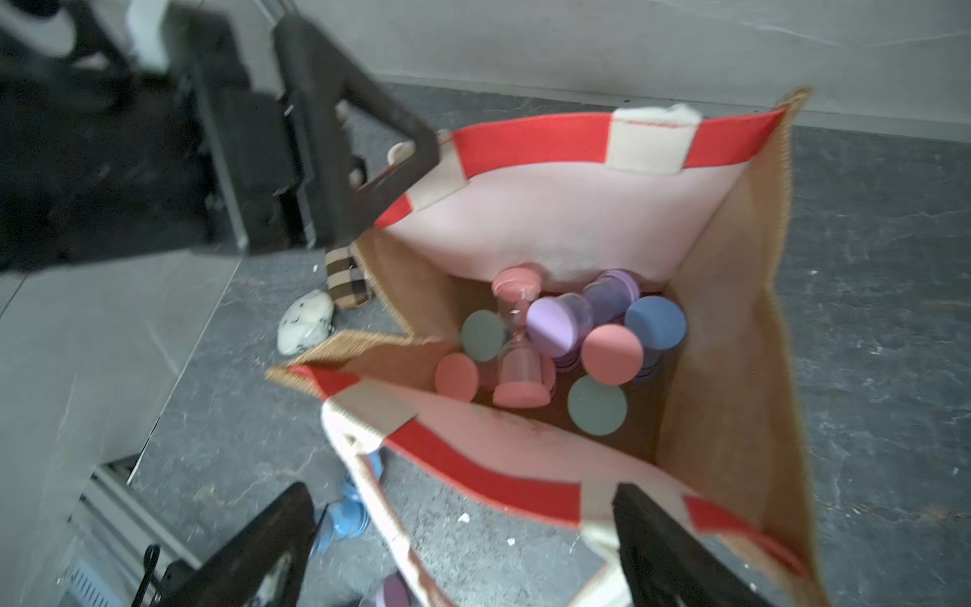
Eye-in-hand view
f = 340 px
What's the range from the camera to the pink hourglass at x=517, y=341 (m)? Leave out the unit.
Answer:
0.28
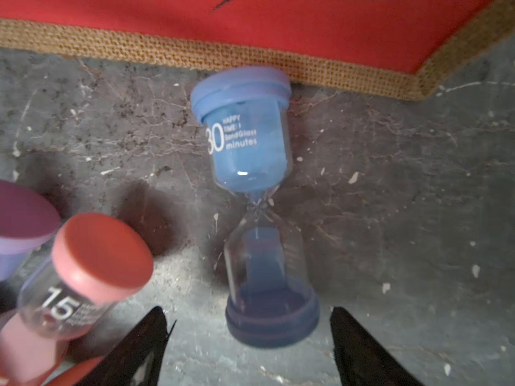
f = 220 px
What's the range from the camera to the blue hourglass at x=249, y=140 (m)? Leave out the unit.
Answer:
0.08
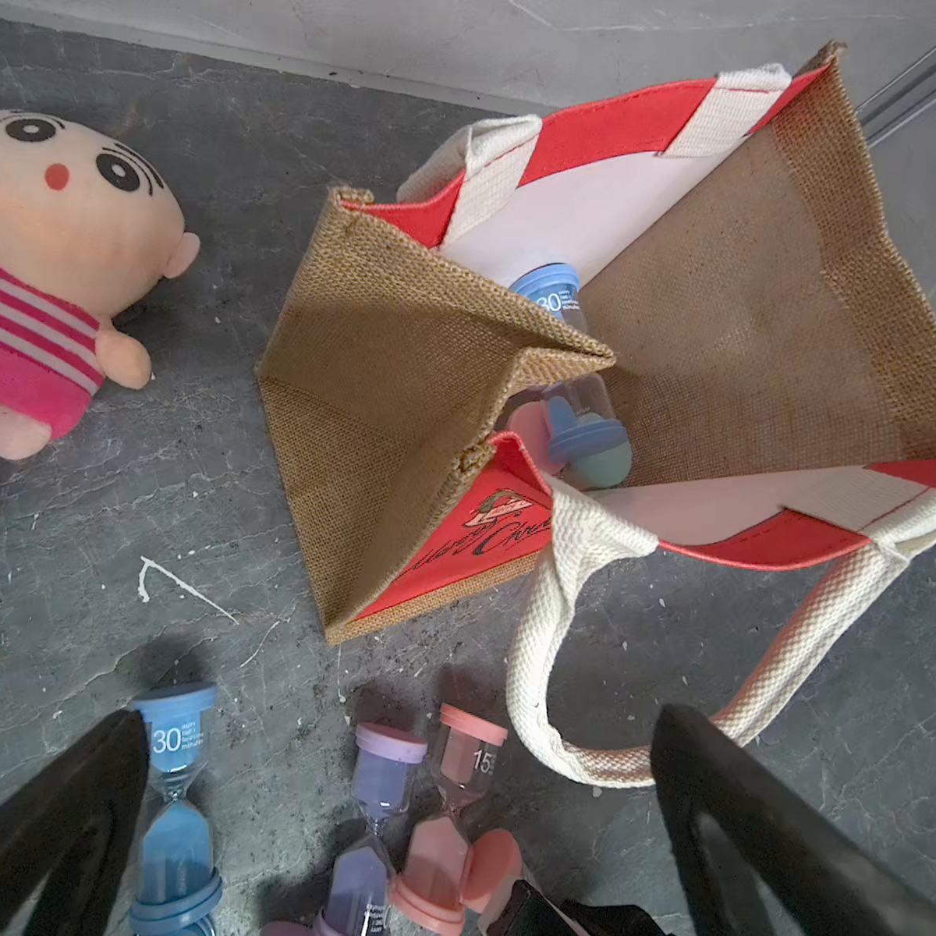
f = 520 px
What's the range from the camera to the plush doll (m)? Leave out the unit.
Answer:
0.27
